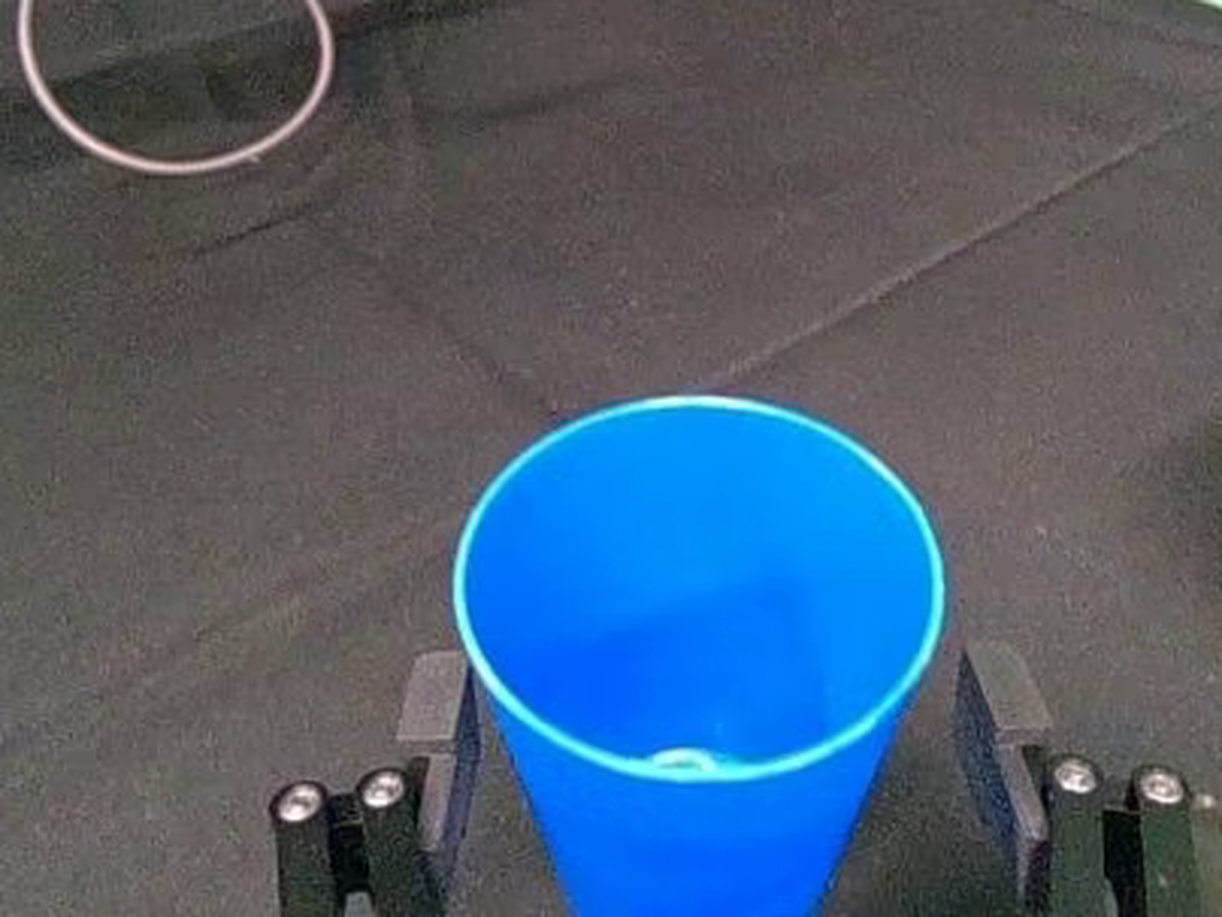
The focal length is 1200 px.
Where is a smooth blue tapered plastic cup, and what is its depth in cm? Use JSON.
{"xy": [700, 588], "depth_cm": 20.0}
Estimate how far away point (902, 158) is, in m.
0.39
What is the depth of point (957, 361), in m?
0.31
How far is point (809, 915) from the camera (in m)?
0.19
